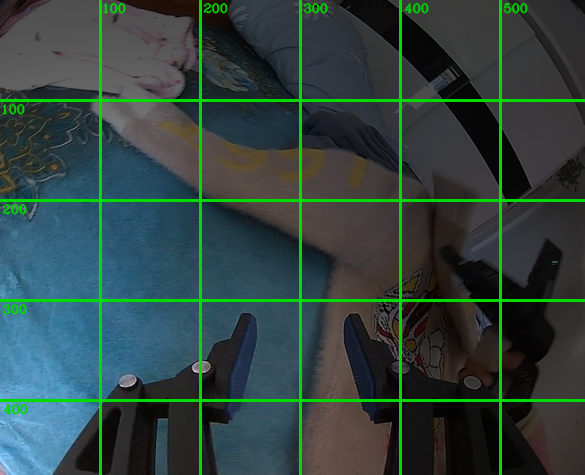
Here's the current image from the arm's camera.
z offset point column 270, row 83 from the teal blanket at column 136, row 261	437 mm
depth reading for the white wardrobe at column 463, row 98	1279 mm
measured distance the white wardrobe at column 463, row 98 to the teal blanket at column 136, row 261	2010 mm
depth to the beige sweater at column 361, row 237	257 mm
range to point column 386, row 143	415 mm
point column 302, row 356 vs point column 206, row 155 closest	point column 302, row 356
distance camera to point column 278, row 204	229 mm
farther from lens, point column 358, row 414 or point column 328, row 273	point column 328, row 273
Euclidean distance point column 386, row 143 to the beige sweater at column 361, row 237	255 mm
